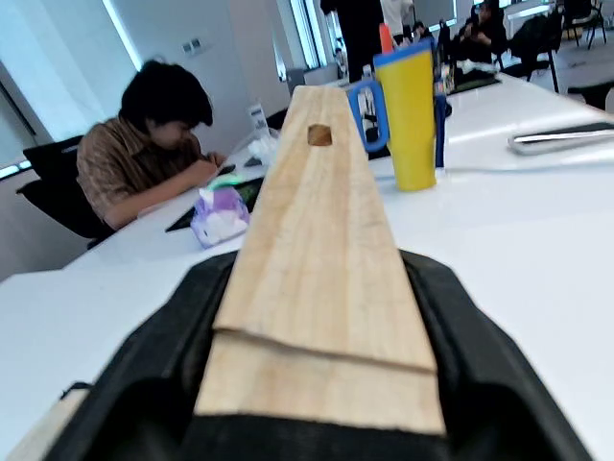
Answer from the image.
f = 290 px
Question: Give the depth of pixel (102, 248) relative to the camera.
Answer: 75.9 centimetres

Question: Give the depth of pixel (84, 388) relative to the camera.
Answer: 29.7 centimetres

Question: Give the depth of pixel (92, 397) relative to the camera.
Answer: 5.1 centimetres

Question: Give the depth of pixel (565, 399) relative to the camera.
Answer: 18.6 centimetres

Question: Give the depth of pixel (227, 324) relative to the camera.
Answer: 6.2 centimetres

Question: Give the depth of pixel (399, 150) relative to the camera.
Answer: 47.6 centimetres

